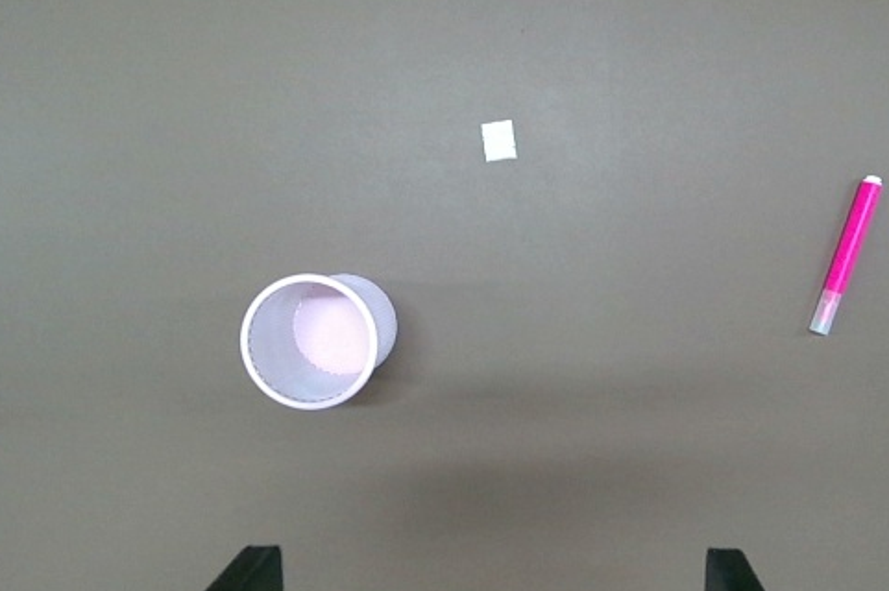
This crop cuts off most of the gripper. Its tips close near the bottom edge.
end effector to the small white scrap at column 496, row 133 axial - 16.0 inches
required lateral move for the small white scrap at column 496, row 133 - left
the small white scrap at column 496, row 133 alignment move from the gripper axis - left 1.0 inches, up 6.0 inches
